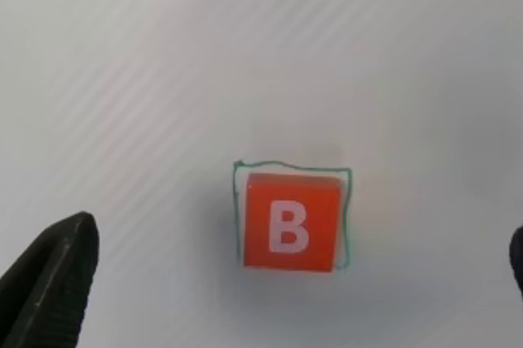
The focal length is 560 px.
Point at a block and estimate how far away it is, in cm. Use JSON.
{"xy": [292, 201], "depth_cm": 17.7}
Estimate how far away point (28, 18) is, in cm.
17.2
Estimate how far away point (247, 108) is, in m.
0.180
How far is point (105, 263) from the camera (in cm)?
20.0
